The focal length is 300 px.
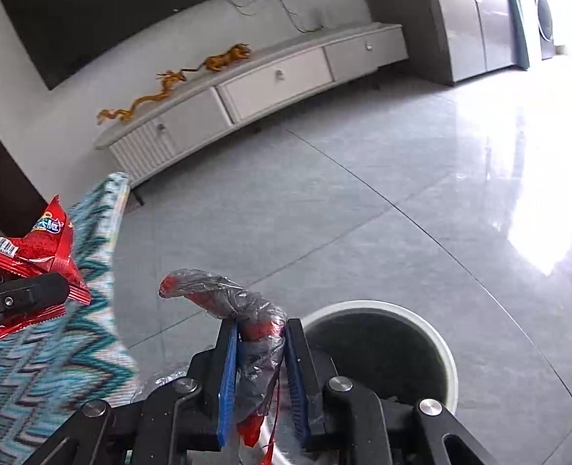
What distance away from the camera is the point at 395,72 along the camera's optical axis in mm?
1721

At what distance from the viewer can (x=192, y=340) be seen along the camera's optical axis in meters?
0.74

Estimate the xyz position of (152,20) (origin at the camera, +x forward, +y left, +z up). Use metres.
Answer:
(1.146, 0.650, 1.119)

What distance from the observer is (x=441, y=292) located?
63.7cm

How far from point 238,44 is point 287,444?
165.4 cm

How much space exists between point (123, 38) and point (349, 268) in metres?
1.52

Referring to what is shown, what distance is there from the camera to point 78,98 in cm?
121.0

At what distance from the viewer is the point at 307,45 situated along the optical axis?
1324mm

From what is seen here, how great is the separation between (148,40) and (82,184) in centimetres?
93.3

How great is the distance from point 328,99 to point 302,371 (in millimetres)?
1773

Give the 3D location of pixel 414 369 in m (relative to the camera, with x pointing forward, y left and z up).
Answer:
(0.362, -0.185, -0.187)

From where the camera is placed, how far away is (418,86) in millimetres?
1506

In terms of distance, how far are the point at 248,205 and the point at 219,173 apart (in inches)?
14.18

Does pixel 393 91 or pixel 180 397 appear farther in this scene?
pixel 393 91

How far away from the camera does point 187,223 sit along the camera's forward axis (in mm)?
1159

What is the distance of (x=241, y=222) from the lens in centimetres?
105.0

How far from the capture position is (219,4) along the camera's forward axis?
1.26 m

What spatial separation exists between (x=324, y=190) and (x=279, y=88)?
712 millimetres

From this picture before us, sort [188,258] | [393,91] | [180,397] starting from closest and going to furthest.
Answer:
[180,397] → [188,258] → [393,91]

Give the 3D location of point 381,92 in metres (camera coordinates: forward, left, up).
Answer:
(1.544, -0.566, 0.815)

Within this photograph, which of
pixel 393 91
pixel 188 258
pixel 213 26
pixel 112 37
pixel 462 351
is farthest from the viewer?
pixel 393 91

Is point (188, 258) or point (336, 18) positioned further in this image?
point (336, 18)

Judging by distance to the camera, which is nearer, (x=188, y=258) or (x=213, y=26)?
(x=188, y=258)
